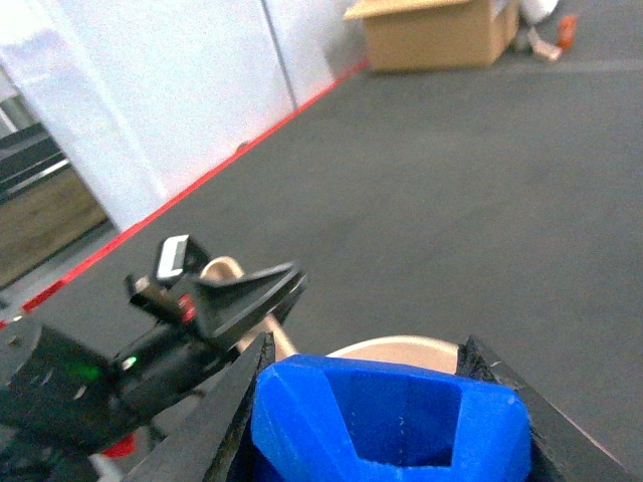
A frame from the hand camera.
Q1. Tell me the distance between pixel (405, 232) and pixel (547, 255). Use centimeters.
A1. 23.3

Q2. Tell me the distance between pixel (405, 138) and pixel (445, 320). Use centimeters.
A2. 60.3

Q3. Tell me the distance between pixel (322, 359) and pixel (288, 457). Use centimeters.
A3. 1.8

